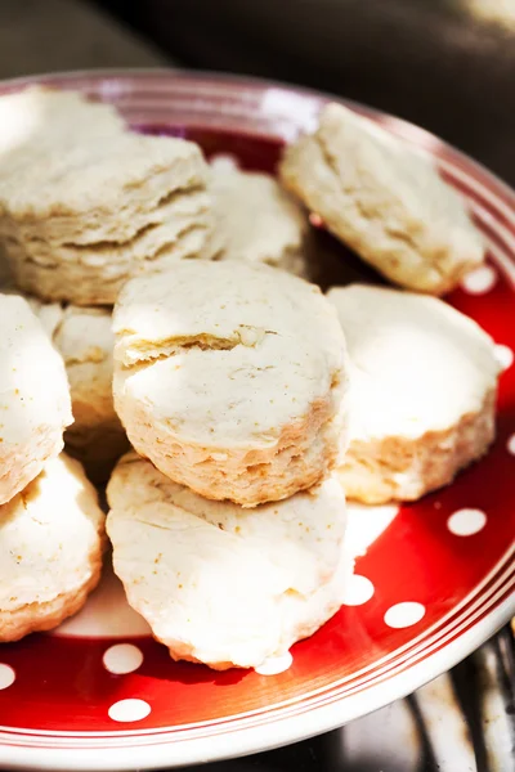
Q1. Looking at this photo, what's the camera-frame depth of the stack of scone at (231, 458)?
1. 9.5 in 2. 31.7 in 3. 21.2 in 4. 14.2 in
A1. 4. 14.2 in

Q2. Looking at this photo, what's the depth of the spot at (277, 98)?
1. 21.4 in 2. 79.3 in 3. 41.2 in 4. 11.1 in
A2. 1. 21.4 in

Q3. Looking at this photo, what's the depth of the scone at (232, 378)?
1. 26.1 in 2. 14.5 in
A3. 2. 14.5 in

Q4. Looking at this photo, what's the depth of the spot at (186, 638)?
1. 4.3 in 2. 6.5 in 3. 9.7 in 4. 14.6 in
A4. 4. 14.6 in

